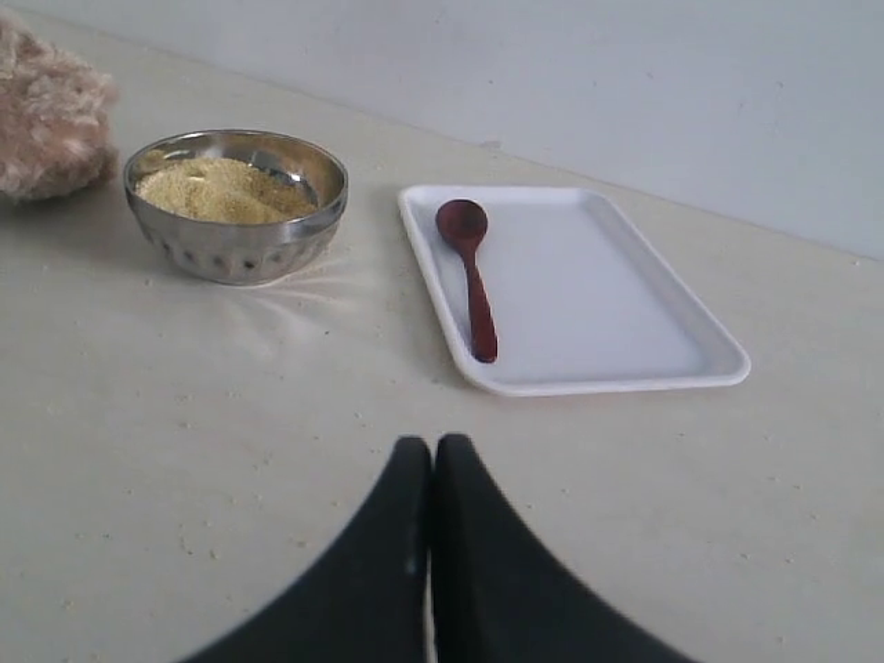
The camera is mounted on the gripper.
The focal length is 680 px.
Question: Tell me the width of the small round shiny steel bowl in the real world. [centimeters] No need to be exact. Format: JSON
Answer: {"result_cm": 13}

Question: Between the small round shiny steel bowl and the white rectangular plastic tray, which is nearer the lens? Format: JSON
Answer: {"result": "small round shiny steel bowl"}

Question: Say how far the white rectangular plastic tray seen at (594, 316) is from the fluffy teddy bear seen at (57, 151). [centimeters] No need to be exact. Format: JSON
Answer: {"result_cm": 37}

